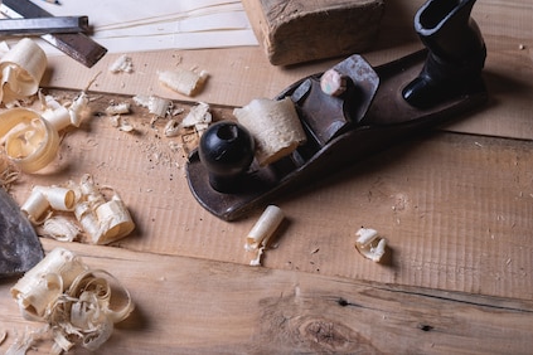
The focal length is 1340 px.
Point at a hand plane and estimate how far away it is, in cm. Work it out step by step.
Location: (353, 110)
Opposite edges: (199, 200), (479, 34)
Span in pixels = sqrt((479 - 199)**2 + (200 - 34)**2) = 326 px
Actual span ~ 23.5 cm
Depth = focal length * actual span / span in pixels = 1340 * 23.5 / 326 = 96.6 cm
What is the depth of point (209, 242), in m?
0.958
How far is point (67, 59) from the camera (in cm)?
106.1
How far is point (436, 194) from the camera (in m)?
0.974
